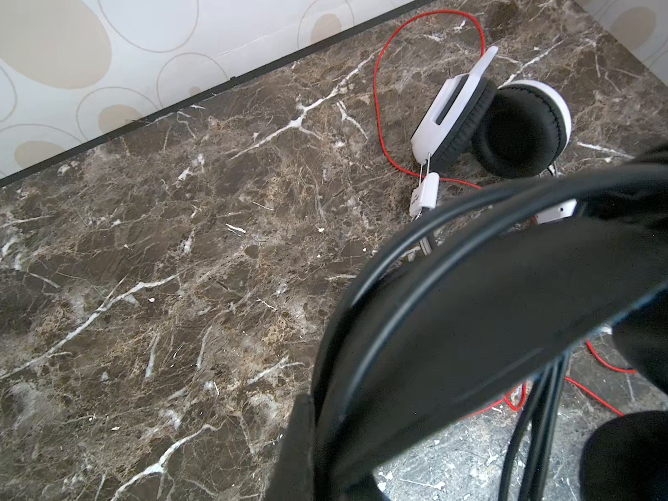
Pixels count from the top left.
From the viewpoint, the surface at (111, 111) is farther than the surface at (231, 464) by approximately 4.1 inches.
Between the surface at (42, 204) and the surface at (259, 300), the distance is 11.8 inches.
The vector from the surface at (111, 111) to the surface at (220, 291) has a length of 11.4 inches.
